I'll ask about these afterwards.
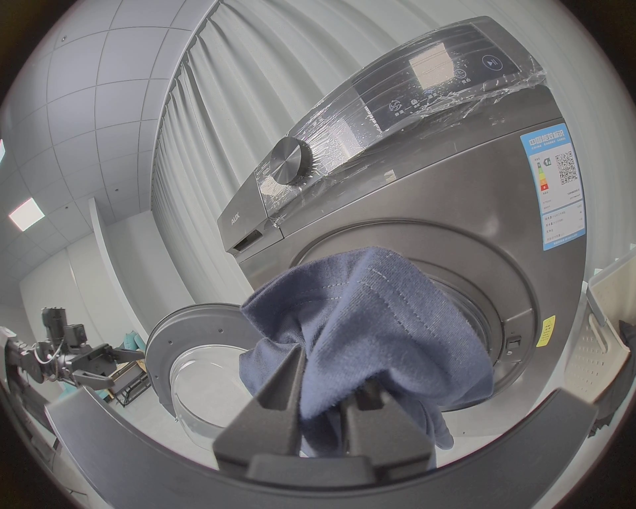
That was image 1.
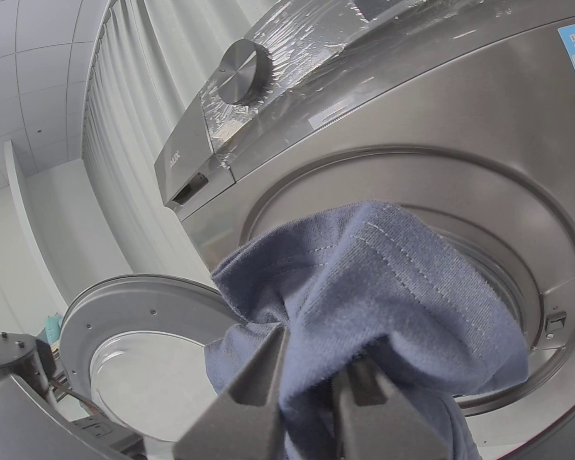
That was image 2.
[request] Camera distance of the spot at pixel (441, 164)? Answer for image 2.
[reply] approximately 4.8 inches
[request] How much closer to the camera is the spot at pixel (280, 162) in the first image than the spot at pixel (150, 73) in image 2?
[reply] 31.5 inches
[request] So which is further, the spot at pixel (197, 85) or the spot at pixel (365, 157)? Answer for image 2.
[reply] the spot at pixel (197, 85)
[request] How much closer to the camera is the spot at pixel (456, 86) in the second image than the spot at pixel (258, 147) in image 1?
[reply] 29.2 inches
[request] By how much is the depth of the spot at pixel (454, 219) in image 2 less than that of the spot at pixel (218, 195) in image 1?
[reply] 40.5 inches
